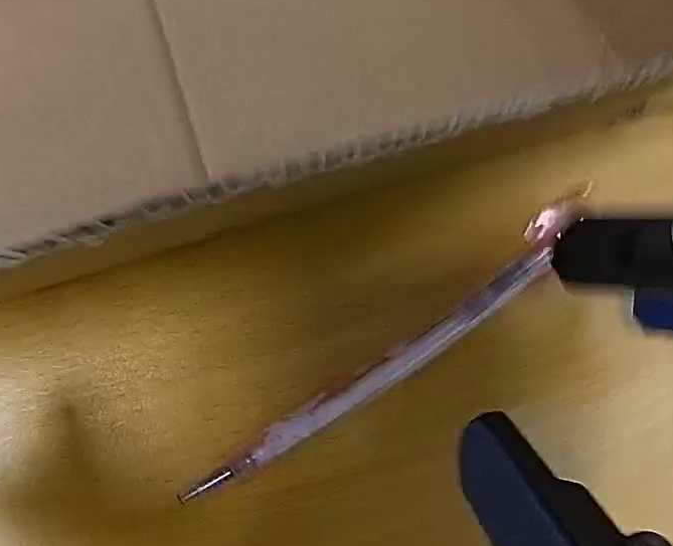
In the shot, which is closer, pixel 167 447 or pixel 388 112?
pixel 167 447

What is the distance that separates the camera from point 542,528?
0.278ft

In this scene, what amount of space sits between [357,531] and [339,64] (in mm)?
137

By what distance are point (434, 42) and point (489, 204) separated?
0.057 metres

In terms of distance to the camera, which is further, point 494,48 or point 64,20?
point 494,48

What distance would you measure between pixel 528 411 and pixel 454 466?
0.100ft

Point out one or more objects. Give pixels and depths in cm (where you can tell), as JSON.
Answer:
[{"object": "pink pen", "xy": [381, 367], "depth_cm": 17.3}, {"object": "cardboard box", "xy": [322, 146]}]

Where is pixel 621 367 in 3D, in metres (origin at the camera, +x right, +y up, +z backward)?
(0.102, -0.034, -0.202)

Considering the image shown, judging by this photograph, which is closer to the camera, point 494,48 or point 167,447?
point 167,447

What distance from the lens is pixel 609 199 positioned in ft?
0.697

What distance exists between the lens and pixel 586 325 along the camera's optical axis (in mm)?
199

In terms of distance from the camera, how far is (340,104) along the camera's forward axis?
18.1 centimetres

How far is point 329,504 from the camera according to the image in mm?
162

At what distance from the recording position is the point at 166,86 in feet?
0.537

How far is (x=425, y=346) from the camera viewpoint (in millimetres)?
179

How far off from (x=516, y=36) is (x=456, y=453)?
146mm

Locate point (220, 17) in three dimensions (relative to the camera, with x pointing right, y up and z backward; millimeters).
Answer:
(-33, 77, -173)

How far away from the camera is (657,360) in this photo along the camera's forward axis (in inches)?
8.23
